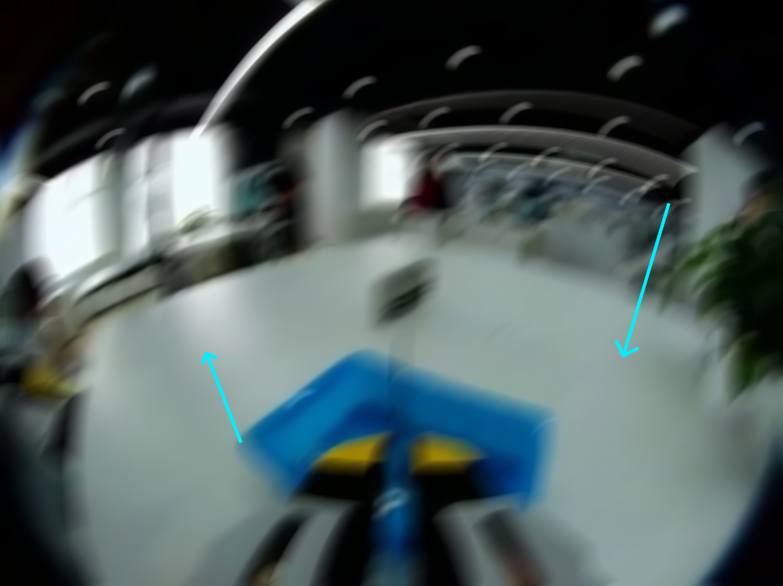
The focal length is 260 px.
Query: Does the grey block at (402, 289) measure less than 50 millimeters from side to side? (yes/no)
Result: no
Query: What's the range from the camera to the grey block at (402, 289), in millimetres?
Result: 387 millimeters
